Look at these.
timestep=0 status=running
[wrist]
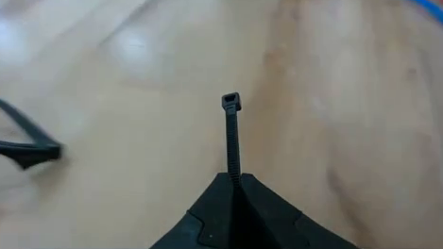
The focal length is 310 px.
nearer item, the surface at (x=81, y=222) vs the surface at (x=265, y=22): The surface at (x=81, y=222).
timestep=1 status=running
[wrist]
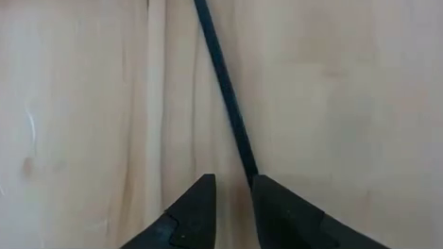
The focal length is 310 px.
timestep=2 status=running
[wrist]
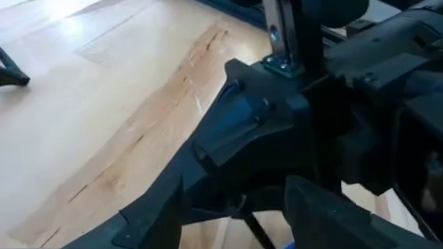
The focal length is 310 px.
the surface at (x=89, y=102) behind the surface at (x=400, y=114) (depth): 13.1 centimetres.
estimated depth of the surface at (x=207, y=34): 41.5 centimetres.
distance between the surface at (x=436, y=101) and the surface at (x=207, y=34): 33.9 centimetres.
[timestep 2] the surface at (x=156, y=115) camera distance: 26.6 centimetres.
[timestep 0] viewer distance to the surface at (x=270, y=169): 15.0 centimetres.
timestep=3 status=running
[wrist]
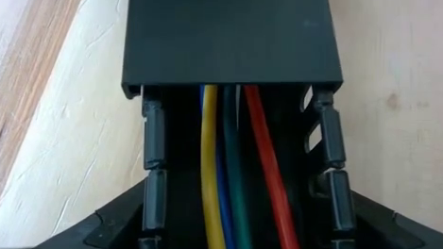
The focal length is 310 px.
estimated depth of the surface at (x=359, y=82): 12.8 centimetres.
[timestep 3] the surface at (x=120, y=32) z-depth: 13.6 centimetres.
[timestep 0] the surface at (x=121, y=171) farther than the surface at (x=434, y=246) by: 3.4 centimetres.
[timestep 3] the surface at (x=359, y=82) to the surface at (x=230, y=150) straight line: 6.7 centimetres.
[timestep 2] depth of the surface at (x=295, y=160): 13.7 centimetres.
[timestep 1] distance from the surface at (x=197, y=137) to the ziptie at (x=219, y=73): 2.6 centimetres.
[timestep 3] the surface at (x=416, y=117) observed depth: 12.4 centimetres.
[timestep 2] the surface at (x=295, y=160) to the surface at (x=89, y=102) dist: 18.5 centimetres.
